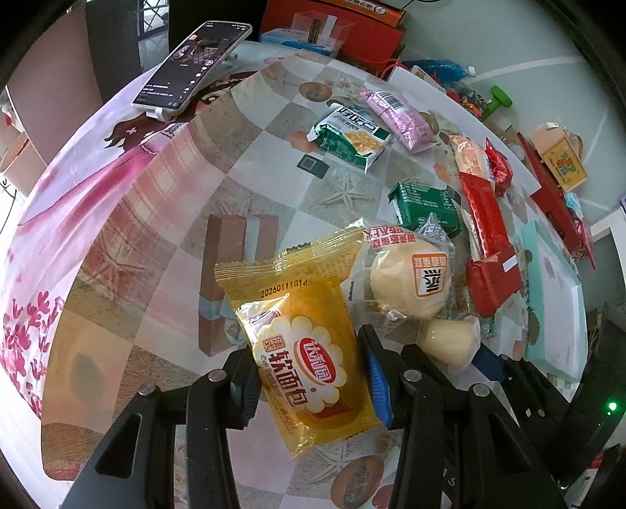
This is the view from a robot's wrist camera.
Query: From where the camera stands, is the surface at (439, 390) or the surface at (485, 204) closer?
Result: surface at (439, 390)
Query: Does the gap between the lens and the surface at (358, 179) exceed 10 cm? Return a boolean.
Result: true
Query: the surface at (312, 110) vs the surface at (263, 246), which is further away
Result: surface at (312, 110)
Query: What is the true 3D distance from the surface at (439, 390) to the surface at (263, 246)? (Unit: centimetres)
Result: 13.5
